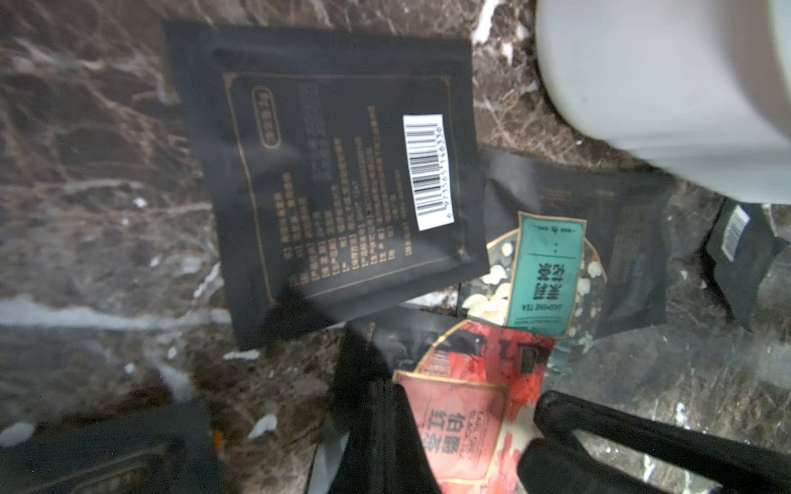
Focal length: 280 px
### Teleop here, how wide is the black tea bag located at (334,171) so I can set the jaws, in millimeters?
Approximately 87 mm.

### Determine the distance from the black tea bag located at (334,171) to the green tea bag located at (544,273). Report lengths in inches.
Approximately 3.6 in.

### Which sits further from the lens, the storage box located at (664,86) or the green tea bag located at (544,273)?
The green tea bag.

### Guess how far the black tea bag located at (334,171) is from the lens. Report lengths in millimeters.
Approximately 81 mm.

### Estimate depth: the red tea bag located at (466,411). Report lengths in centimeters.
Approximately 10.1 cm.

